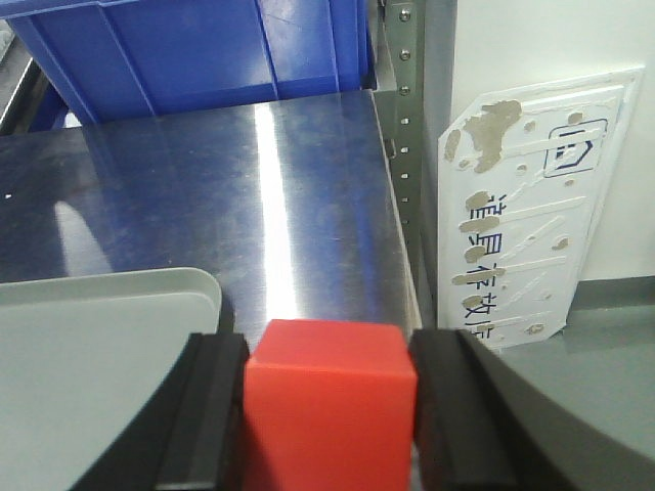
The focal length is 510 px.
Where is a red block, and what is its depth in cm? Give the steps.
Position in the image: (331, 388)
Edges: (245, 405), (413, 405)
Size in the image = 413 - 245 = 168 px
Actual size ≈ 3.2 cm
Distance = focal length × actual size / size in the image = 510 × 3.2 / 168 = 9.7 cm
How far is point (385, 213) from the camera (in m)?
0.395
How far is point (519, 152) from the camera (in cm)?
82.6
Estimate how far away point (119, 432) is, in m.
0.294
